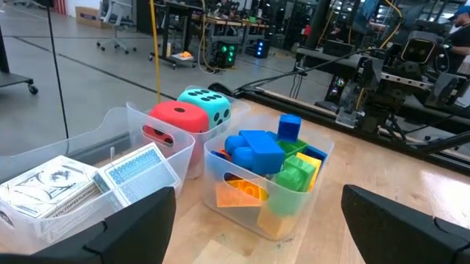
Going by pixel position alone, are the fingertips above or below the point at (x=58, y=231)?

above

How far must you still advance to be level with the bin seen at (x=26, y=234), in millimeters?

about 81 mm

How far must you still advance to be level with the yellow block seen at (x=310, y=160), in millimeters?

about 217 mm

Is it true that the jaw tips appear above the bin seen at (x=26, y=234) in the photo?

yes

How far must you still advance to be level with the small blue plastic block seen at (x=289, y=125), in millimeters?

about 262 mm

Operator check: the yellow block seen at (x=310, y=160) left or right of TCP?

right

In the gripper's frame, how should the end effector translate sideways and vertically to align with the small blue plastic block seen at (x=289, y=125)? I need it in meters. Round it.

0.07 m to the right, then 0.04 m down

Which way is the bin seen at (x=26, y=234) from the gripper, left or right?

left

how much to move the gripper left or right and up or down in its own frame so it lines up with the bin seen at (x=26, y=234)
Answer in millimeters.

182 mm to the left, then 85 mm down

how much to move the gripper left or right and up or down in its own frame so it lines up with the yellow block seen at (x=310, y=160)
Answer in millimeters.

89 mm to the right, then 75 mm down

